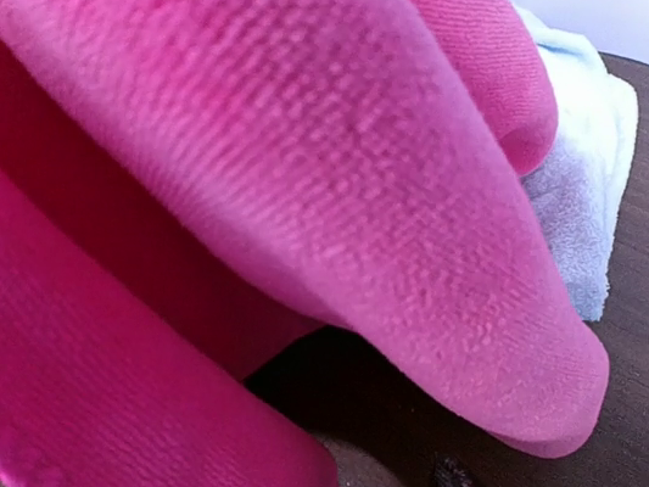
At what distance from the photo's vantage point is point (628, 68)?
0.277 m

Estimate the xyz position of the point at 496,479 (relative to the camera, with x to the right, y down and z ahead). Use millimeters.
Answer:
(71, 96, 140)

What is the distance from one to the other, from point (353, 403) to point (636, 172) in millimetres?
224

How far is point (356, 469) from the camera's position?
163mm

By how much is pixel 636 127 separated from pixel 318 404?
0.276m

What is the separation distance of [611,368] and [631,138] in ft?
0.533

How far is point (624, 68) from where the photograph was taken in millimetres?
279

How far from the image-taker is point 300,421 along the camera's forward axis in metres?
0.185

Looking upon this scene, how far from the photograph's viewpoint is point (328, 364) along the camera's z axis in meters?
0.201

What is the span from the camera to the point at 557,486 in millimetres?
129

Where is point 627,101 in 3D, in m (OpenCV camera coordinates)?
(0.218, -0.104, 0.230)

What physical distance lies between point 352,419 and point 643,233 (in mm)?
188

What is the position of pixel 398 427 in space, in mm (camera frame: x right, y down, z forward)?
(33, 82, 169)

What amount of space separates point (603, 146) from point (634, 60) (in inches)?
7.77

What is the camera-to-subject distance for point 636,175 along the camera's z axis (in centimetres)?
20.9

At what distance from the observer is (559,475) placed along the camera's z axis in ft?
0.431

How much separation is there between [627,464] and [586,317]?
68 mm

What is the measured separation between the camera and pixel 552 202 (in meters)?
0.167
